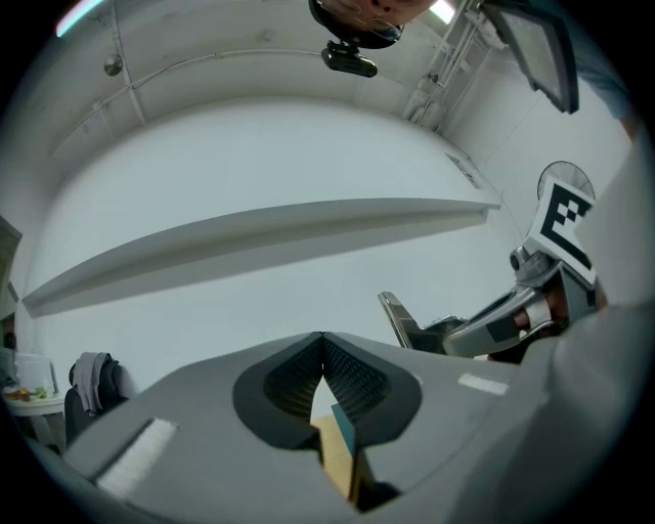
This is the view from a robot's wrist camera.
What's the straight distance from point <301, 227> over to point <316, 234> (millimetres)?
79 millimetres.
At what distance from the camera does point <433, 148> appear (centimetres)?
135.4 centimetres.
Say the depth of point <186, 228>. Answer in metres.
0.444 metres.
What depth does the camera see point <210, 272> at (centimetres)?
53.1 centimetres.
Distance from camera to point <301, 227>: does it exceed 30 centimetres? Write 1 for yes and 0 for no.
1
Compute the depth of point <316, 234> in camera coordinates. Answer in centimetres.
71.2 centimetres.
